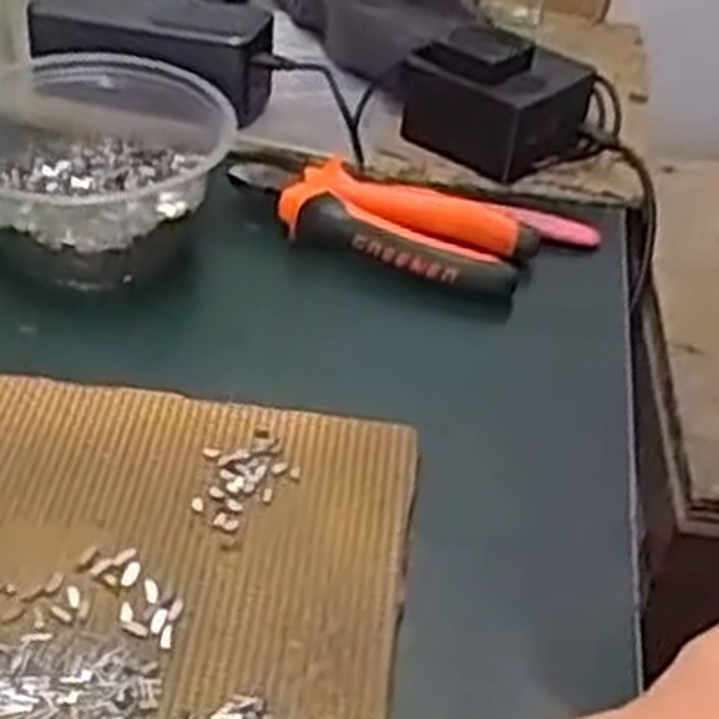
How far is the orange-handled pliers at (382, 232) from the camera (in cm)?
60.1
